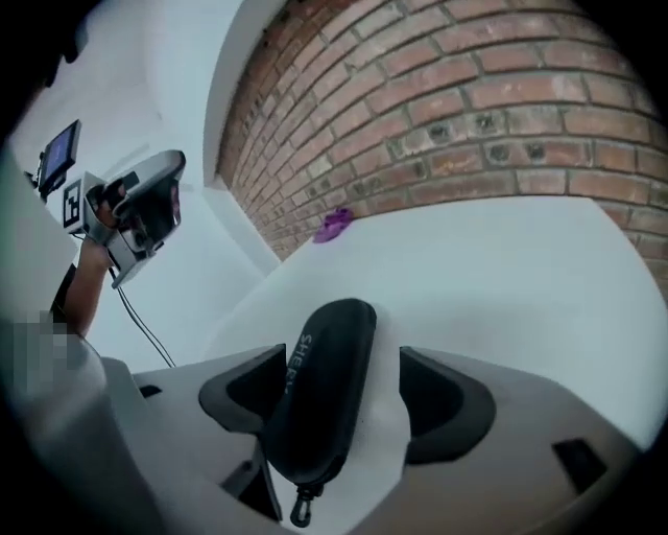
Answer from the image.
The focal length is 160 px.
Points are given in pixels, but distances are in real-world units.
A straight line from the spot at pixel x=378, y=222 to the spot at pixel x=384, y=390 would be 38.6 cm long.
Of the spot at pixel x=378, y=222 and the spot at pixel x=263, y=315, the more distant from the viewpoint is the spot at pixel x=378, y=222.
Ranking the spot at pixel x=335, y=123 and the spot at pixel x=289, y=247 by depth, the farther comes out as the spot at pixel x=289, y=247.
In camera coordinates, the spot at pixel x=281, y=276 has a depth of 46.5 cm.
